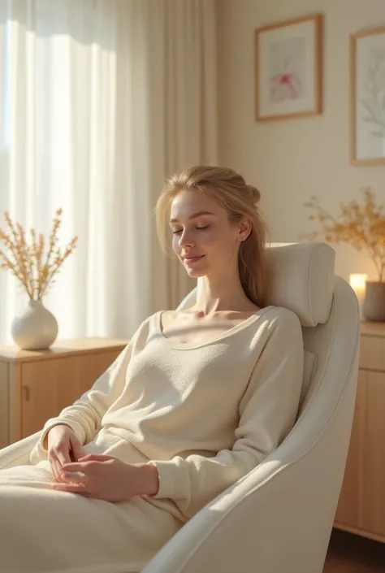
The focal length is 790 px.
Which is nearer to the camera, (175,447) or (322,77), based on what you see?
(175,447)

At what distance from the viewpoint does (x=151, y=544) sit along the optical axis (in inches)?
61.1

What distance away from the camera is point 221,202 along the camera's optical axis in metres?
1.87

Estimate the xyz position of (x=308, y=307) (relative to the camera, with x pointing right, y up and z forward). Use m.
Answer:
(0.27, -0.05, 1.82)

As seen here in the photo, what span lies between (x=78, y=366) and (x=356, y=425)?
3.29 feet

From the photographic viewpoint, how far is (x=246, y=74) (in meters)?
3.71

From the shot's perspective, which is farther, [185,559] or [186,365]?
[186,365]

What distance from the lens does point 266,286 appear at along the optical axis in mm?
1938

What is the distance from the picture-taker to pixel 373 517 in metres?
2.73

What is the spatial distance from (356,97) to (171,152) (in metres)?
0.87

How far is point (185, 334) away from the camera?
6.23 ft

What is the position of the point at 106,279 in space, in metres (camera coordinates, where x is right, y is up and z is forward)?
(-0.37, 0.03, 3.39)

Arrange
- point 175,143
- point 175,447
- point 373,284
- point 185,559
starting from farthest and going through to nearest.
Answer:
1. point 175,143
2. point 373,284
3. point 175,447
4. point 185,559

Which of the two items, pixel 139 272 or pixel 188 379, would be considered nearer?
pixel 188 379

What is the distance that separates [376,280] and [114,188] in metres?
1.17

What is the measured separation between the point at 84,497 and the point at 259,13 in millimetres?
2724

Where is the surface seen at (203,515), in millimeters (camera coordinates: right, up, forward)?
(20, -411, 1427)

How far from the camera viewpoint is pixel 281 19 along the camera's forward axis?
3.53m

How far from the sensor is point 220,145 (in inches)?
152

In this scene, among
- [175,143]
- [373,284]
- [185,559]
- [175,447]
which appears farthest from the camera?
[175,143]

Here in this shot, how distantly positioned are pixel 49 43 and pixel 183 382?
1.90m

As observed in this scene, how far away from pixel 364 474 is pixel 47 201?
5.23 ft

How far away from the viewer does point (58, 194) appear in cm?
323
